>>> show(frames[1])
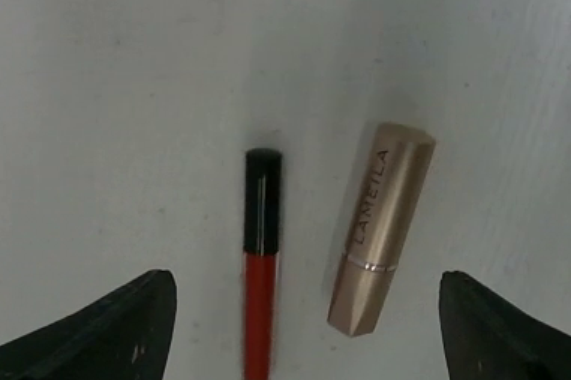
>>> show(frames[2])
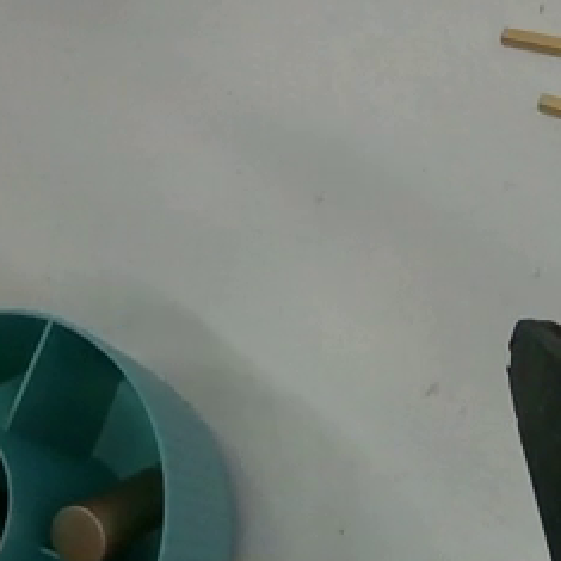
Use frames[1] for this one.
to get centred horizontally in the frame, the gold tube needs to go left.
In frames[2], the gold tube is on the left.
